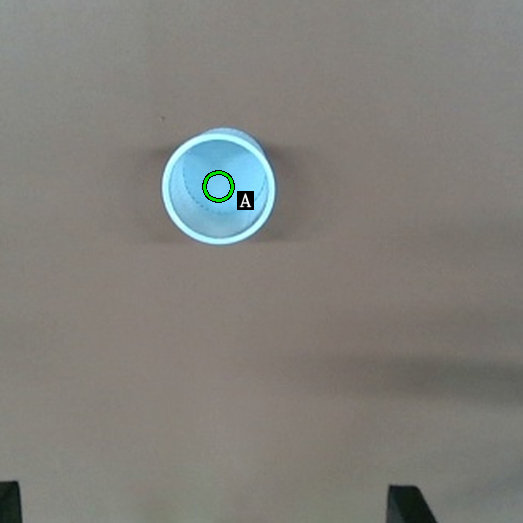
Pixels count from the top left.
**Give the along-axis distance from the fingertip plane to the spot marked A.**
0.438 meters in the pointing direction.

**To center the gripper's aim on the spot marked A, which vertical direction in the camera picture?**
Go up to aim at the spot marked A.

